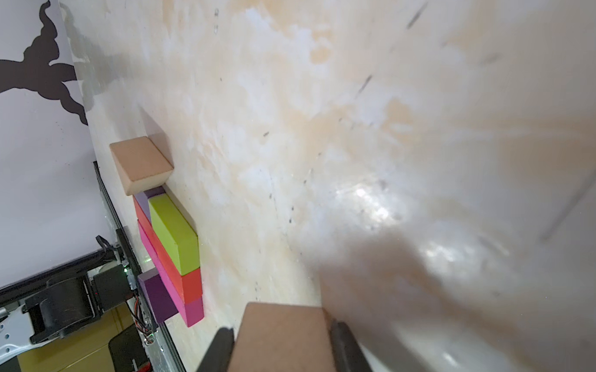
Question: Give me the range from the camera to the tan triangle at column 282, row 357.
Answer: 80 mm

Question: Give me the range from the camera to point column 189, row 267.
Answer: 213 mm

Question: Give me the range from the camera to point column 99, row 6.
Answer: 245 mm

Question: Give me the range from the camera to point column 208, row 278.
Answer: 212 mm

